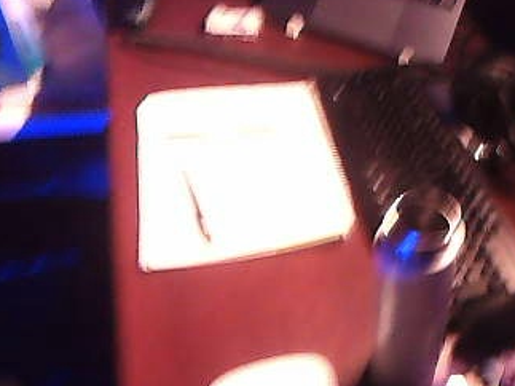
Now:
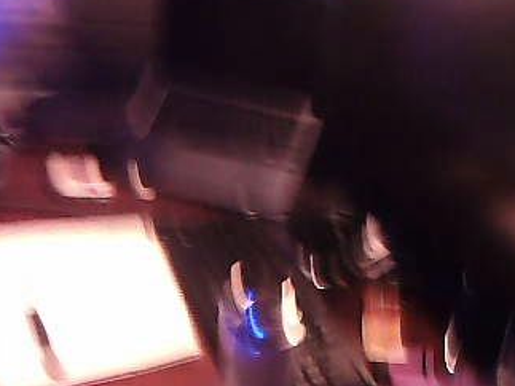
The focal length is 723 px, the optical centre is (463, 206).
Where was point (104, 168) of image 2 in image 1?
[251, 0]
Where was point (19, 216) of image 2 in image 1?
[168, 57]
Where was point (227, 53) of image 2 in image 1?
out of view
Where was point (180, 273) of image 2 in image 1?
[331, 134]
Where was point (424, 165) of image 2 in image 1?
out of view
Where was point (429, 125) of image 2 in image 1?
out of view
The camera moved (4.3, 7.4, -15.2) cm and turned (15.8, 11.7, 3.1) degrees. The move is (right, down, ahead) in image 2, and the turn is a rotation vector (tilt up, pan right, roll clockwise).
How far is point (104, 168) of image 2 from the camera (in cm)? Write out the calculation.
Same point in image 1: (251, 0)
Lens distortion: small
Corrected for the turn = (251, 0) rotated by (-15.8, -11.7, -3.1) degrees = (83, 213)
Parallax in y = 213 − 168 = 45 px
Pixels from centre = 213 − 206 = 7 px
Depth = (focal length × move down − pixels from centre × move ahead) ÷ parallax = (723 × 7.4 − 7 × (-15.2)) ÷ 45 = (5350.2 − (-106.4)) ÷ 45 = 5456.6 ÷ 45 = 121.3 cm
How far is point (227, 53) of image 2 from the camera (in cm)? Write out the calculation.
Same point in image 1: out of view, so can't triangulate
Depth by eye ≈ 126.3 cm
